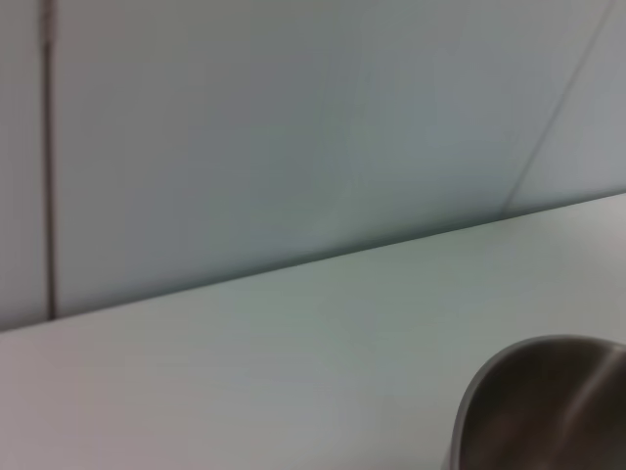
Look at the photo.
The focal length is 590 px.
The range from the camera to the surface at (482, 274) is 0.467 m.
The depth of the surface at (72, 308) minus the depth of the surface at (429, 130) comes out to -0.060 m.
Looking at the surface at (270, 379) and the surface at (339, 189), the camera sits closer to the surface at (270, 379).
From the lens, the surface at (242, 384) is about 0.338 m away.
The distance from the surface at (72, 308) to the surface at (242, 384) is 0.117 m.
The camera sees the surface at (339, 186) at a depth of 0.417 m.
